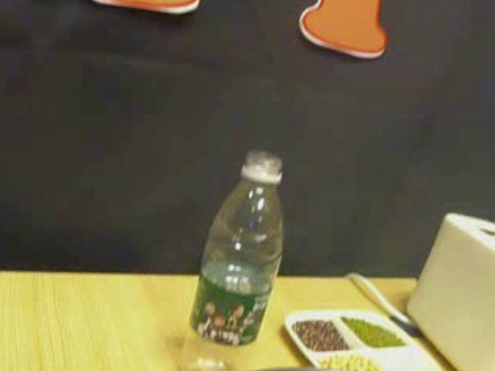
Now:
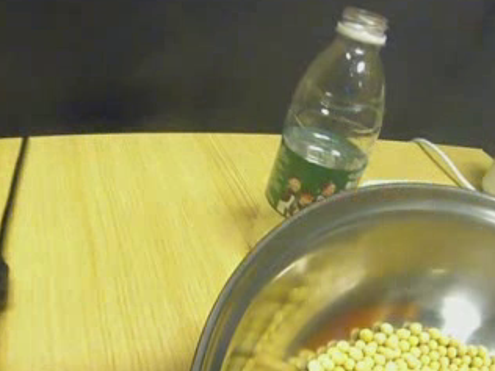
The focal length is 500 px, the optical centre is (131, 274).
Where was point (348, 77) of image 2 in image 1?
[251, 214]
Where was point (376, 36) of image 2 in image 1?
[273, 175]
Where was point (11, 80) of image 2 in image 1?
out of view
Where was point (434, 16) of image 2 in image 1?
[360, 156]
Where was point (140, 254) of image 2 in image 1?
[81, 368]
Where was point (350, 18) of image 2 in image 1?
[252, 160]
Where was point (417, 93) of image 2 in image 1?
[346, 229]
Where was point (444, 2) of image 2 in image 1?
[368, 142]
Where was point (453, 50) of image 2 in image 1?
[379, 186]
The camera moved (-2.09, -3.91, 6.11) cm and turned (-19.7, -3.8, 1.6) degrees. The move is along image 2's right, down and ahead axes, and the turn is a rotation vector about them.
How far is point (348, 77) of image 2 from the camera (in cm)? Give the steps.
Match in image 1: (251, 214)
Lens distortion: too large to triangulate
Estimated depth ≈ 25.6 cm
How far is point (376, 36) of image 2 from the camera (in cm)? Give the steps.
Match in image 1: (273, 175)
Lens distortion: too large to triangulate
Estimated depth ≈ 23.6 cm
